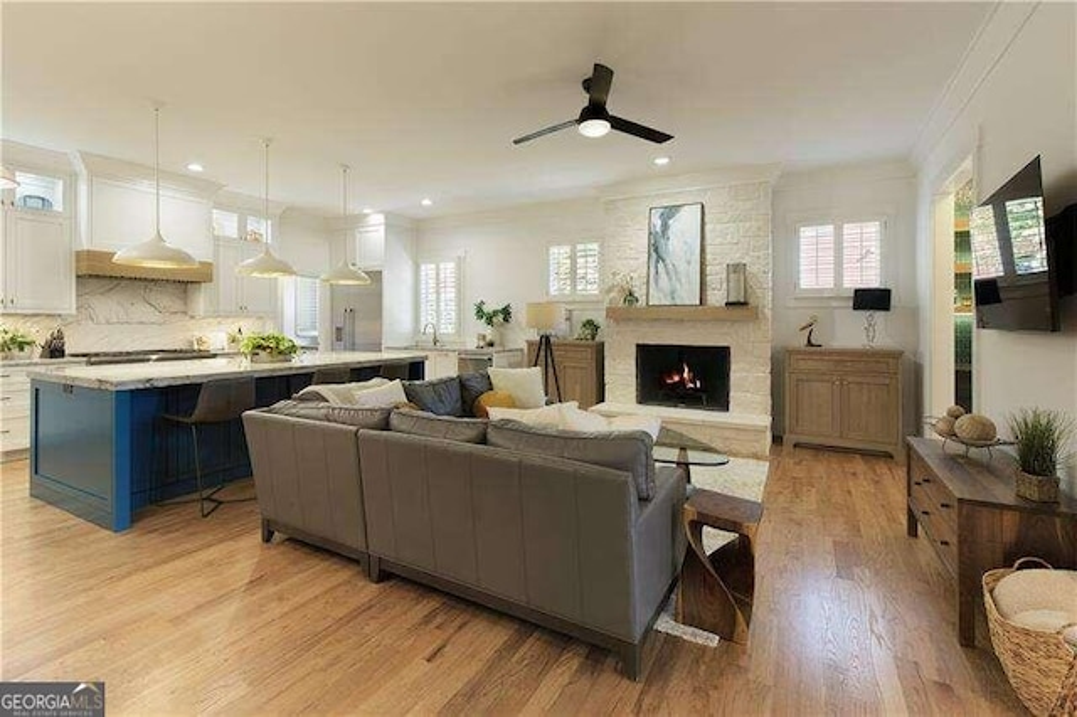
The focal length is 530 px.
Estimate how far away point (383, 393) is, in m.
3.446
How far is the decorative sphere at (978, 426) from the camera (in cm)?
251.6
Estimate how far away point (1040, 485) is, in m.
1.997
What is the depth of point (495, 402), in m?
4.207
